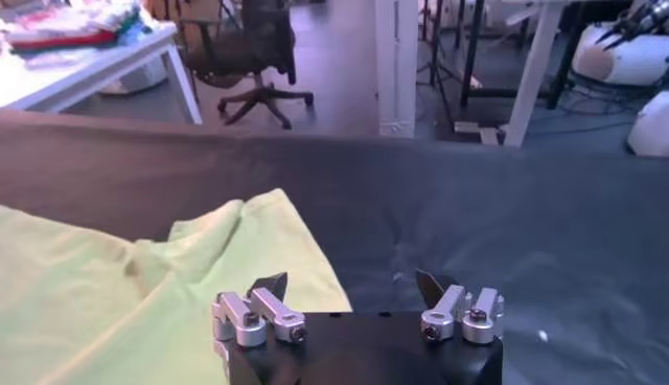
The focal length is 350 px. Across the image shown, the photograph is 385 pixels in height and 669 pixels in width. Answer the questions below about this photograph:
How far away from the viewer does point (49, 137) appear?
1.758 feet

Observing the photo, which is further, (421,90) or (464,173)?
(421,90)

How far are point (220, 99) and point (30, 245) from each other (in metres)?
2.176

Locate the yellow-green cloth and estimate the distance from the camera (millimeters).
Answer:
(156, 282), 304 millimeters

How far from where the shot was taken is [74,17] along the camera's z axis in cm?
89.6

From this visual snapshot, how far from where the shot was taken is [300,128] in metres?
2.110

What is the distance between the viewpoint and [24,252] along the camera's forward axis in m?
0.354

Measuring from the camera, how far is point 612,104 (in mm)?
1940

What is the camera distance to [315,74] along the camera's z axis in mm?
2713

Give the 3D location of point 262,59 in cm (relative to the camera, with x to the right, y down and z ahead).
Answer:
(-37.6, -71.2, 175.3)

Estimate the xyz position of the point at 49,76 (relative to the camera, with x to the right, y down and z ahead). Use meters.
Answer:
(-0.644, -0.273, 0.766)

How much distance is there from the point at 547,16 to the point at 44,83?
1333 mm

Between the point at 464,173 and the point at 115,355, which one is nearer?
the point at 115,355

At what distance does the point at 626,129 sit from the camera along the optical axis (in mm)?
1755

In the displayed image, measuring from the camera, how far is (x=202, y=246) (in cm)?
31.7

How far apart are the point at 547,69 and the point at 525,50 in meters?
0.289

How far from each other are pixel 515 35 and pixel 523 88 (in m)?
2.067

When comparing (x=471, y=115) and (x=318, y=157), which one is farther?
(x=471, y=115)
